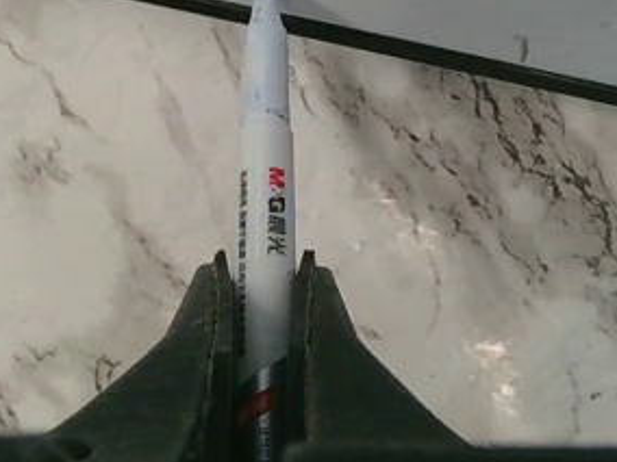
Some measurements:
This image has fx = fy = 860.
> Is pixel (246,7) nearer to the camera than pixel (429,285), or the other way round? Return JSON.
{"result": "pixel (246,7)"}
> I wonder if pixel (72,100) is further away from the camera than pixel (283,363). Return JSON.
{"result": true}
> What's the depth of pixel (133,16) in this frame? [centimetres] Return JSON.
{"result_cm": 20.2}
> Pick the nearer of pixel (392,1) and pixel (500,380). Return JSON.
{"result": "pixel (392,1)"}
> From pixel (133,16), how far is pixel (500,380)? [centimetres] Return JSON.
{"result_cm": 12.4}
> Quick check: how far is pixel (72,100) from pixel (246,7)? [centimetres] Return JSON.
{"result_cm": 6.5}
